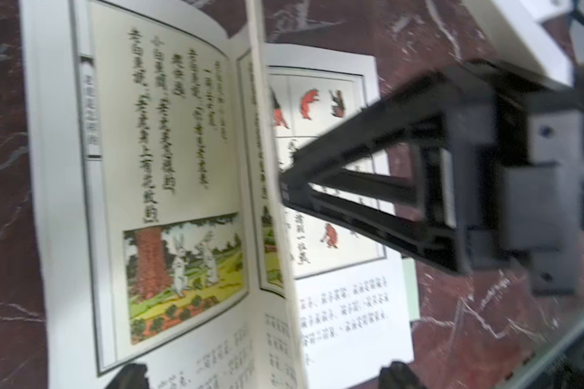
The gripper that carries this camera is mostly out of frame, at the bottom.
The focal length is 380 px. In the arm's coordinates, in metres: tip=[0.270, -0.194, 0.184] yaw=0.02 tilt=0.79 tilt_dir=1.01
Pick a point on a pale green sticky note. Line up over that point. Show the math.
Pale green sticky note: at (414, 298)
Going straight down, the gripper lands at: (136, 291)
Error right in the picture ≈ 0.254 m
Error up in the picture ≈ -0.026 m
Picture right, in the arm's axes = (cos(yaw), sin(yaw)) = (cos(0.02), sin(0.02)) = (1.000, 0.020)
Picture up, in the arm's axes = (-sin(yaw), cos(yaw)) = (-0.020, 1.000)
Move = error right × picture right + error up × picture up = 0.254 × (1.000, 0.020) + (-0.026) × (-0.020, 1.000) = (0.255, -0.021) m
Goal = tip + move = (0.270, -0.194) + (0.255, -0.021) = (0.525, -0.215) m
Length of the move = √(0.255² + (-0.021)²) = 0.256 m
Lined up before moving (within 0.02 m)? 0.256 ≥ 0.02, so no
